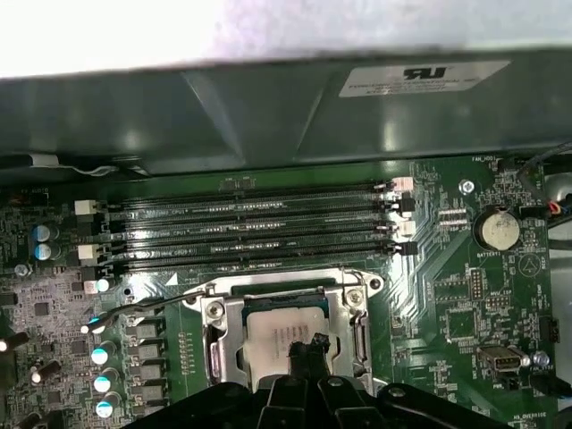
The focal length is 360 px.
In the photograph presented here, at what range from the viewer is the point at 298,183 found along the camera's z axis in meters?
0.181

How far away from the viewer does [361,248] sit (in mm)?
182

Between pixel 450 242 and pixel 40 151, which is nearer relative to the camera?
pixel 40 151

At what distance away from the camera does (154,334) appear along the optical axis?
6.86 inches

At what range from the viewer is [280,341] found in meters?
0.175

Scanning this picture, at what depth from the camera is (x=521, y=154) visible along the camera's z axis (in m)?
0.184

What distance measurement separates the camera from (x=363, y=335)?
0.179 meters

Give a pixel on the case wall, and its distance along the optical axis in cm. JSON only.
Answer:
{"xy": [269, 107], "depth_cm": 8.5}

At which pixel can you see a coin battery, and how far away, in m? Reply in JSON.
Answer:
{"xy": [498, 229], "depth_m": 0.181}

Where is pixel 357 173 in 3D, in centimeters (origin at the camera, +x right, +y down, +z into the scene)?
(3.7, -2.3, 18.2)

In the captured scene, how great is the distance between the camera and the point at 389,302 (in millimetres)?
186

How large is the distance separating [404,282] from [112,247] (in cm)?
14.9

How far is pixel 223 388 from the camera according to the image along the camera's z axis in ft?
0.356

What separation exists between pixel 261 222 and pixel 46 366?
12.7cm

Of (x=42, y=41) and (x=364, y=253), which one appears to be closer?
(x=42, y=41)

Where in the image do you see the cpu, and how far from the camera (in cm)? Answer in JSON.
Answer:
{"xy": [266, 333], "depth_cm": 17.4}

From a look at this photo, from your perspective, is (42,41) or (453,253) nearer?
(42,41)

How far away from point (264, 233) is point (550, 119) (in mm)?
125

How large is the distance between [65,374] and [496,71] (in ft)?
0.717

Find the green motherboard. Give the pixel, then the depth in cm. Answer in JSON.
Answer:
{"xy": [447, 305], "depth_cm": 18.7}

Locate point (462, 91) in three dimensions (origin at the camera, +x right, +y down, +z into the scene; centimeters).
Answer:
(4.1, -3.0, 8.2)
